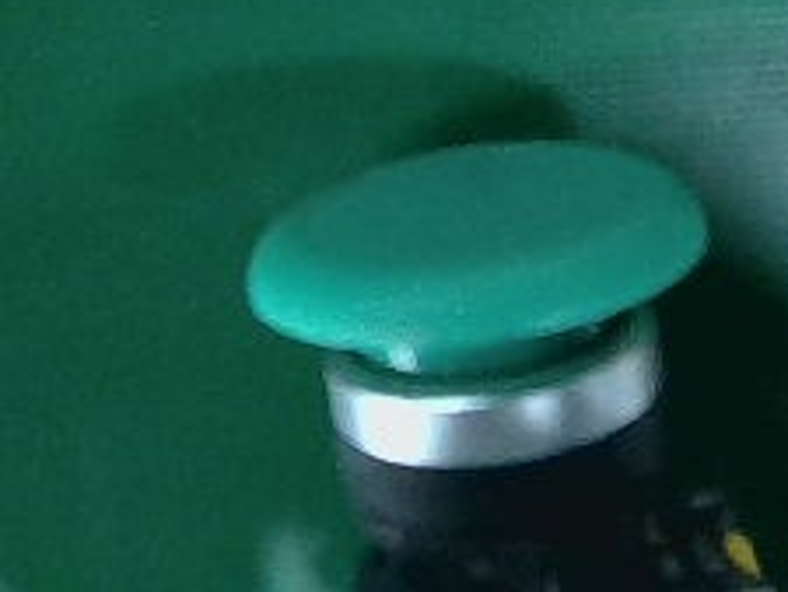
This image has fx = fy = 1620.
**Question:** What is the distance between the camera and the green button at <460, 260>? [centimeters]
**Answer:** 14.0 centimeters

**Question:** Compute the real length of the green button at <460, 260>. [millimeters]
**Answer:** 40 millimeters

